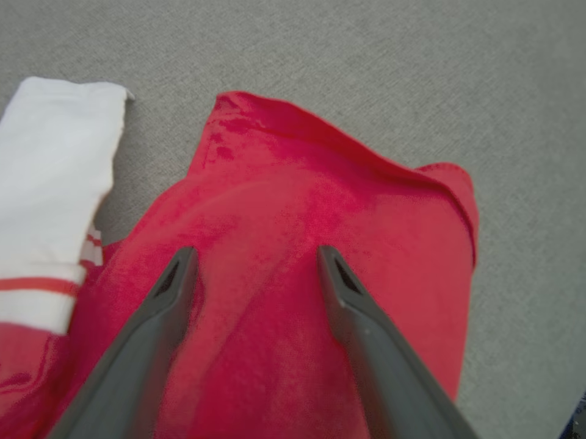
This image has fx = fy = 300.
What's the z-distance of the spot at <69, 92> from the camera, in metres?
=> It's roughly 0.124 metres from the lens.
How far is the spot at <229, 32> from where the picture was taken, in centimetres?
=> That's 17.7 centimetres.
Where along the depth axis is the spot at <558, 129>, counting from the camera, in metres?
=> The depth is 0.206 metres.
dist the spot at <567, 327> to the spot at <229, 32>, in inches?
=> That's roughly 10.0 inches.
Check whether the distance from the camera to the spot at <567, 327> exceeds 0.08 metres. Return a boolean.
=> True
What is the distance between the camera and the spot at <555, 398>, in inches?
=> 6.2 inches.
